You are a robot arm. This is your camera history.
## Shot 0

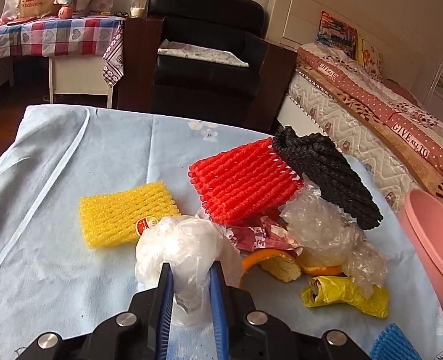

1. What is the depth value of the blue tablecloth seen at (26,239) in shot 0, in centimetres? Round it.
16cm
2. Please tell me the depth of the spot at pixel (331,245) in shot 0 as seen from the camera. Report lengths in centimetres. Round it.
17cm
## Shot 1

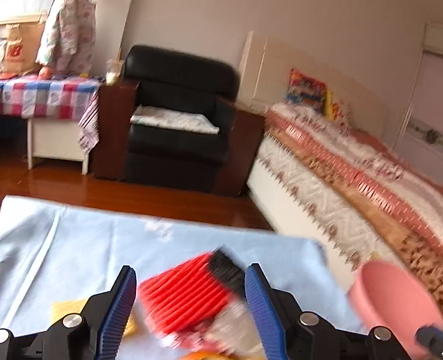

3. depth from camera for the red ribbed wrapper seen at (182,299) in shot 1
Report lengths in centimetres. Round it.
21cm
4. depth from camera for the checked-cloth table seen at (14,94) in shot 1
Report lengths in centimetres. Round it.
100cm
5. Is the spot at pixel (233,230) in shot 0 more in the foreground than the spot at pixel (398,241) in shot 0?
yes
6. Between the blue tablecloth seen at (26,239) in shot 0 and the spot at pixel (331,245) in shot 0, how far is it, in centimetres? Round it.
23cm
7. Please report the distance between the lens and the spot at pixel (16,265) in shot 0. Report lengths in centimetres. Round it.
14cm
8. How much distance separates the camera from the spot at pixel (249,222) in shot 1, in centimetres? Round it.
145cm
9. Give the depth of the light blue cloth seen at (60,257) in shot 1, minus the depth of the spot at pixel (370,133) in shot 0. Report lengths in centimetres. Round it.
-59cm
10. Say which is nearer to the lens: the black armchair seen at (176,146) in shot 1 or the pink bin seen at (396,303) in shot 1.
the pink bin
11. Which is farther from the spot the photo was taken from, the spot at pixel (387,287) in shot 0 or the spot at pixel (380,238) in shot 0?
the spot at pixel (380,238) in shot 0
